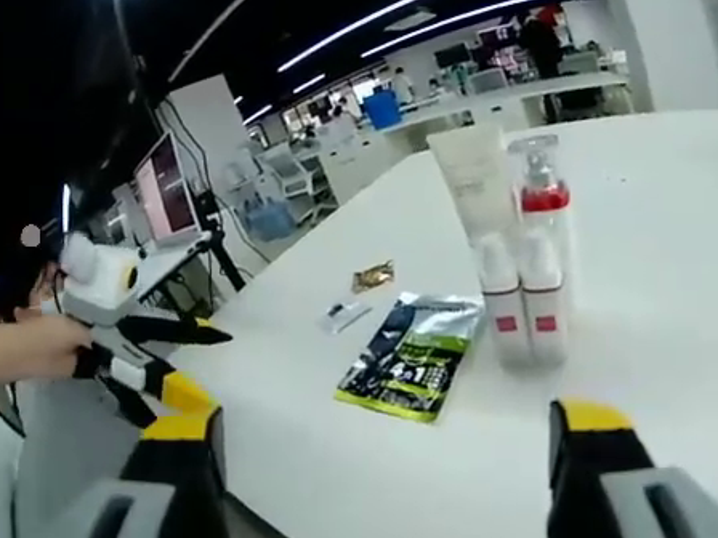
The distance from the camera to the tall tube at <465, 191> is 0.24 m.
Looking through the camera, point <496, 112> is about 2.02 m away.
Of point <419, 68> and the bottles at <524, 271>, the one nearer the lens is the bottles at <524, 271>.
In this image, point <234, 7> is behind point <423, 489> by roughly 2.27 m.
